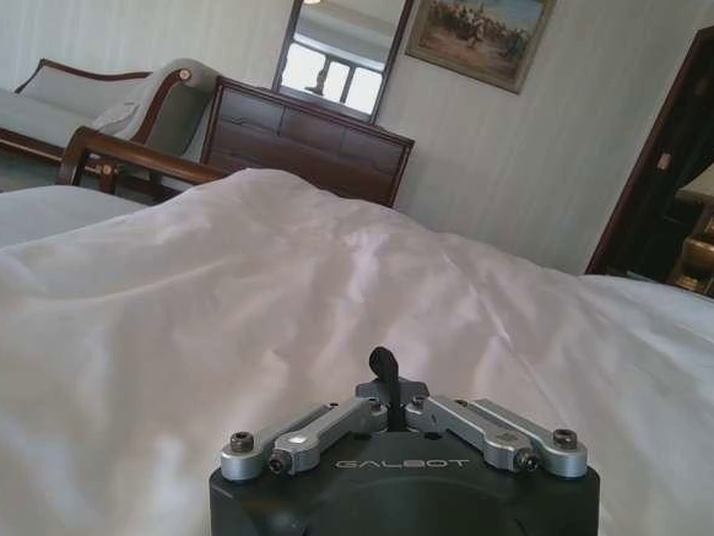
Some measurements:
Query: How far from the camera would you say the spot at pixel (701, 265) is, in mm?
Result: It's about 2168 mm away.
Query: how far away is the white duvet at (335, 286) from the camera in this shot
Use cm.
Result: The depth is 56.6 cm.
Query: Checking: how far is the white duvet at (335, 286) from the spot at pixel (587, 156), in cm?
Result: Approximately 331.5 cm.
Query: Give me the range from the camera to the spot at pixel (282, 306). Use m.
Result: The camera is 0.454 m from the spot at pixel (282, 306).
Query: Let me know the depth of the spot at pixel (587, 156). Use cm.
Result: Depth: 334.6 cm.
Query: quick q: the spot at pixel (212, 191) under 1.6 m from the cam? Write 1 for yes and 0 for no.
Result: 1
